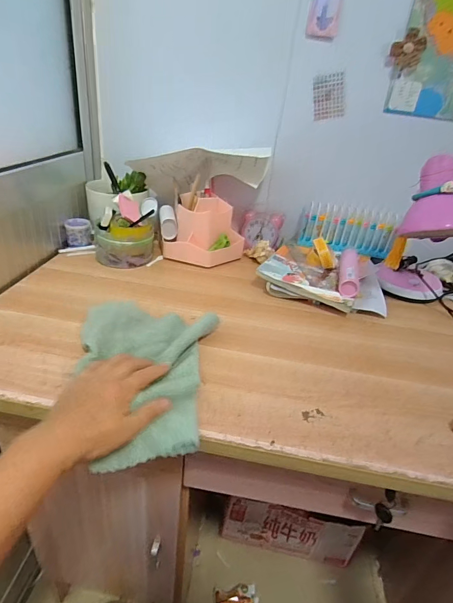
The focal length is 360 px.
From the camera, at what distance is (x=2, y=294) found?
1.959 ft

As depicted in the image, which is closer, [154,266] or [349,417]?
[349,417]

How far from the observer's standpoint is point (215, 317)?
1.786 ft

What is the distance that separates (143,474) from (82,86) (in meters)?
0.752

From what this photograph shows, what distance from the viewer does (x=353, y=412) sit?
0.448m

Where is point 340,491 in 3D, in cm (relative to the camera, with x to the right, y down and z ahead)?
(14.4, 24.2, 46.0)

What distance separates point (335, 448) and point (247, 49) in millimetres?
790

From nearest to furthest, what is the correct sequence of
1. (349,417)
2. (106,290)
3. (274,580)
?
(349,417) → (106,290) → (274,580)

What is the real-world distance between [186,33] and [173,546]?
1.018m

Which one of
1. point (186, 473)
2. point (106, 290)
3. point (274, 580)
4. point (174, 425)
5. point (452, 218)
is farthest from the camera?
point (274, 580)

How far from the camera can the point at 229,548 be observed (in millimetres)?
976

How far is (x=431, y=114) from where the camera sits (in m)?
0.734

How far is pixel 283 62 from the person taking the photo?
0.739 metres

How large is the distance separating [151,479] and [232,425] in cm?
18.6

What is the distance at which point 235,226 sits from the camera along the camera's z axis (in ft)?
2.821

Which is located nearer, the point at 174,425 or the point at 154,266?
the point at 174,425

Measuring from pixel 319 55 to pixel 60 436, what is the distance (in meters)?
0.790

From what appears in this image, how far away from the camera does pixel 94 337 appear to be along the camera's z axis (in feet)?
1.581

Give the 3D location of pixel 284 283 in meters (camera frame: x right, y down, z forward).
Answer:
(0.106, -0.033, 0.666)

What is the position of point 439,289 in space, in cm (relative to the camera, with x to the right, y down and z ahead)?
(43.7, -2.5, 75.0)

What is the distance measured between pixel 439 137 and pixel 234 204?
0.443 metres

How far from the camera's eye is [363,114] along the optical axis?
744 mm

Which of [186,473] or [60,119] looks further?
[60,119]
